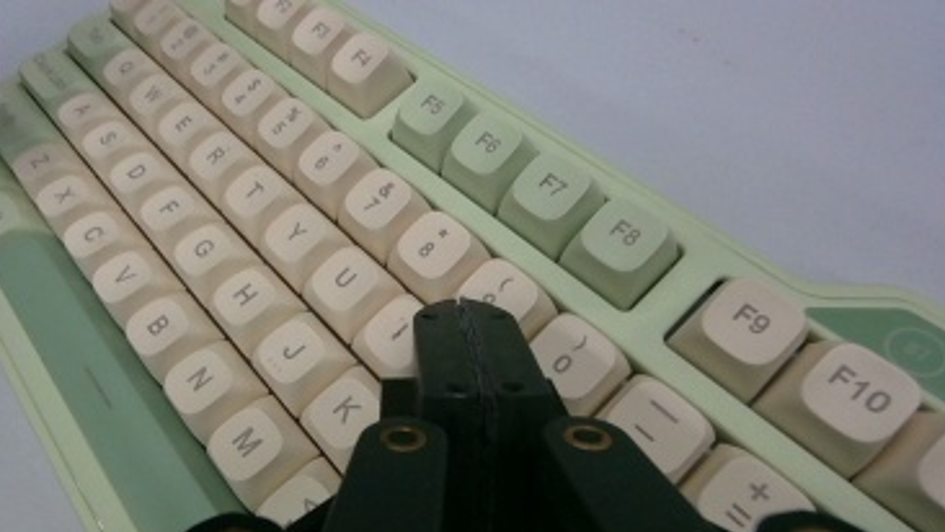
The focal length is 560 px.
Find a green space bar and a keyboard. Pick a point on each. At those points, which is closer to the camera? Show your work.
Green space bar: pixel (169, 484), depth ≈ 11.3 cm
Keyboard: pixel (233, 182), depth ≈ 14.6 cm
Comparison: 11.3 < 14.6
Closer: green space bar
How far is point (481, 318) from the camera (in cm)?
10.8
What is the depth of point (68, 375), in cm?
12.9
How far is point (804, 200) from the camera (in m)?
0.155
